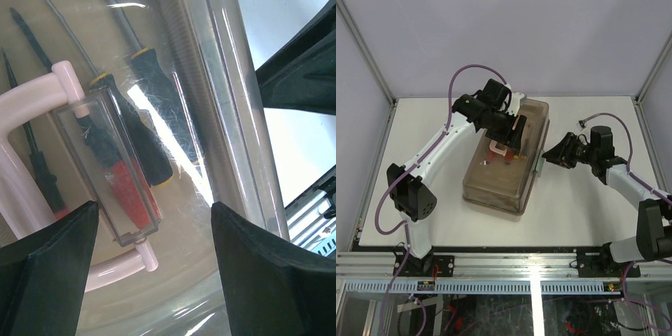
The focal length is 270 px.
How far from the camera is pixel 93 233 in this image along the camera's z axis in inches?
5.37

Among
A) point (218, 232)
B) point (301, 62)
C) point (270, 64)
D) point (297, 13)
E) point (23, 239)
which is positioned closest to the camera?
point (23, 239)

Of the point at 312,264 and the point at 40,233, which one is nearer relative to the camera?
the point at 312,264

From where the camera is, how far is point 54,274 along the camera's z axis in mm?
87

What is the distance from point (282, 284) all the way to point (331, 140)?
0.462m

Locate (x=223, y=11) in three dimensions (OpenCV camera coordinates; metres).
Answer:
(0.032, -0.089, 0.156)

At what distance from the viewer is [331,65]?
175mm

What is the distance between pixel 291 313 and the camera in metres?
0.061

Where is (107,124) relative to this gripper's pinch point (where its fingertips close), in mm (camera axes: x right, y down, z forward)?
(-26, -45, 1)

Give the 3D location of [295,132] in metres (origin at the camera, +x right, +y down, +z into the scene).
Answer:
(0.197, -0.055, 0.424)

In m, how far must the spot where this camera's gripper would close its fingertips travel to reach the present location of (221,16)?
0.115

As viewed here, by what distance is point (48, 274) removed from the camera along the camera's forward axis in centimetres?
8.2

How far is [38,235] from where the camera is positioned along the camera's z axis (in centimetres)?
9.4

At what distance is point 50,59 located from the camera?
0.210 meters

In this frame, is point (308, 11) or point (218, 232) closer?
point (218, 232)

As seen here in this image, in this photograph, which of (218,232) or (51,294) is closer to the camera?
(51,294)

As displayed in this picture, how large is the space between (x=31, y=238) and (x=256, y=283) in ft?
0.245

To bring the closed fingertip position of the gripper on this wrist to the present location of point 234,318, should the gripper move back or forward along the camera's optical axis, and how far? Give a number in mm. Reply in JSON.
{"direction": "back", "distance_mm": 46}

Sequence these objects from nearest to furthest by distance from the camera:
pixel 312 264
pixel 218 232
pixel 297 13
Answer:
pixel 312 264, pixel 218 232, pixel 297 13

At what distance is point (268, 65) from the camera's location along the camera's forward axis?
0.215 metres

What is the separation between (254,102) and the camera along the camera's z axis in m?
0.181

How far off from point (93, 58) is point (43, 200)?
12.2 centimetres

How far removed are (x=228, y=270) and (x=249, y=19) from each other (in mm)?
349

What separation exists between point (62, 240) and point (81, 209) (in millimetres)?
32

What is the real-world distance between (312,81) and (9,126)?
7.47 inches

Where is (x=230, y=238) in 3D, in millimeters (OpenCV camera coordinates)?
(25, 28, 109)

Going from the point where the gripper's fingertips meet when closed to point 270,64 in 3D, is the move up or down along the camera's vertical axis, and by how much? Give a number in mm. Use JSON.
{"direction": "up", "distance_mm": 102}
